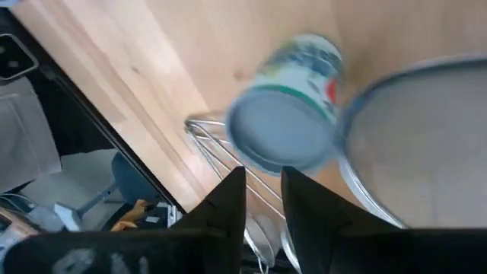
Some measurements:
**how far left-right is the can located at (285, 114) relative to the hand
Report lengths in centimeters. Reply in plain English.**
Roughly 1.1 cm right for the can located at (285, 114).

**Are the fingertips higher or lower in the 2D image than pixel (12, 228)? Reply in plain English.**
In the 2D image, the fingertips appear higher than pixel (12, 228).

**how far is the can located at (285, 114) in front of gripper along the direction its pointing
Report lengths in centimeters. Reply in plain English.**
Still 2.4 cm.

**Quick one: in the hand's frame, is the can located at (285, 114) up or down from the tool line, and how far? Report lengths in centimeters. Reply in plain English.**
Approximately 2.3 cm up.

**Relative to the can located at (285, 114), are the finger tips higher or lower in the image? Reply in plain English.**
The finger tips are lower in the image.

